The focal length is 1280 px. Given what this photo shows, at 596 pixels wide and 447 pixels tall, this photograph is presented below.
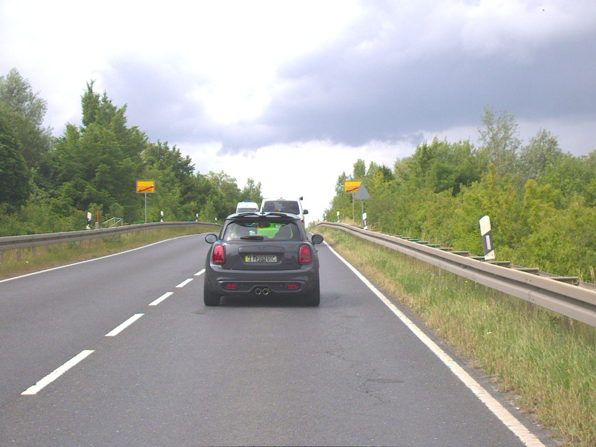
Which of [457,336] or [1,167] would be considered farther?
[1,167]

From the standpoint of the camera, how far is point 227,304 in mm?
18638

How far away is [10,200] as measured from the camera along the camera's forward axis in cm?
4423

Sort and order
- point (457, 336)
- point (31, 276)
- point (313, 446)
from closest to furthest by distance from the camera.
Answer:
1. point (313, 446)
2. point (457, 336)
3. point (31, 276)

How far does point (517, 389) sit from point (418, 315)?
7521 mm

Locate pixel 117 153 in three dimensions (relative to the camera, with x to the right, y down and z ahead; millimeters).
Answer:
(-10183, -3932, 71949)

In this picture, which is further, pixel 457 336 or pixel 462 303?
pixel 462 303

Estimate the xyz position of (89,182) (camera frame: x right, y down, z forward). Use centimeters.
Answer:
(-1202, -236, 7348)

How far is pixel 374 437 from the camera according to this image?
8380 millimetres

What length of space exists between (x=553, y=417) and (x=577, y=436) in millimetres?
714

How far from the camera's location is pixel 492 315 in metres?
14.9

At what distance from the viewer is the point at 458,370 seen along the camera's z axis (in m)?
11.8

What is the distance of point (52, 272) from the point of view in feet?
93.1

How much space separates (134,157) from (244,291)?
2244 inches

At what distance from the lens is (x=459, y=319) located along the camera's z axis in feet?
50.3

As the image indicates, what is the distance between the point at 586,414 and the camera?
837 centimetres

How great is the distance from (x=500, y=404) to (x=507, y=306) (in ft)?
20.4

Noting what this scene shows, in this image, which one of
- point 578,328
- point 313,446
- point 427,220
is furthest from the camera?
point 427,220

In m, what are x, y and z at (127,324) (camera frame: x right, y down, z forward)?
(-2.14, 1.26, 16.04)

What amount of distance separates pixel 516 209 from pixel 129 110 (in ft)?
160

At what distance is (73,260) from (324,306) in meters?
15.9

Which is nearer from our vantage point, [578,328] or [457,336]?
[578,328]

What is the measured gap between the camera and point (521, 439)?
27.2 ft
